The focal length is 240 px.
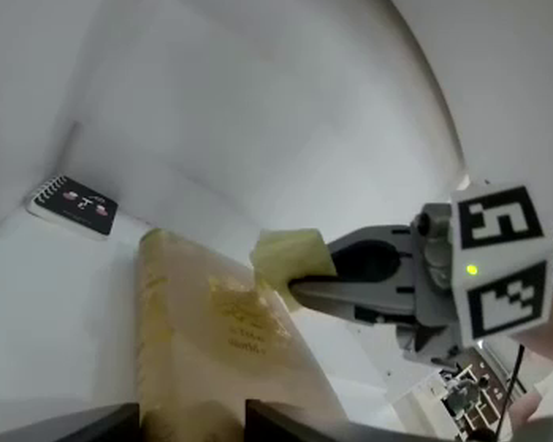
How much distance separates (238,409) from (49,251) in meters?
0.178

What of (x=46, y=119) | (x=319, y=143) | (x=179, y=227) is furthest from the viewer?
(x=319, y=143)

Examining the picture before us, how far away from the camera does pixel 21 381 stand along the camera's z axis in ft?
0.163

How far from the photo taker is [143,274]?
155mm

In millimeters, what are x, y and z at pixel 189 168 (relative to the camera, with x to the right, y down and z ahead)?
(-115, -77, 324)

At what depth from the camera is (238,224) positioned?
14.98 inches

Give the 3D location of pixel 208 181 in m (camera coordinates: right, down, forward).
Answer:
(-0.095, -0.060, 0.345)

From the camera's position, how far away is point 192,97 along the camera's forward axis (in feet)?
0.976

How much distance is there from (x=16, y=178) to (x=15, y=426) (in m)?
0.178

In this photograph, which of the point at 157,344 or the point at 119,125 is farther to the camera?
the point at 119,125

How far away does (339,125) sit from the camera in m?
0.412

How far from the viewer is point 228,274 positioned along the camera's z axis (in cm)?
21.4

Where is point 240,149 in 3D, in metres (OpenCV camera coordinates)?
(-0.048, -0.103, 0.353)

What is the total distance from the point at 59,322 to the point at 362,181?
498 millimetres

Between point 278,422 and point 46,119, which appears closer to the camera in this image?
point 278,422

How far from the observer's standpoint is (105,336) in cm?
11.0

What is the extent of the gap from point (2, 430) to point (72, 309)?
0.285ft

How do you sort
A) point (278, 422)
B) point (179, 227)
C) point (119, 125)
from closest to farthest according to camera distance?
point (278, 422) < point (119, 125) < point (179, 227)

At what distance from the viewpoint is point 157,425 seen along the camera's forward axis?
0.074 m

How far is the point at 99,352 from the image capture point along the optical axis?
0.319 ft

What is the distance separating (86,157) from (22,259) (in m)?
0.176

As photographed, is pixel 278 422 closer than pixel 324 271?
Yes

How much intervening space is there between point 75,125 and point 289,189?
31.9 cm
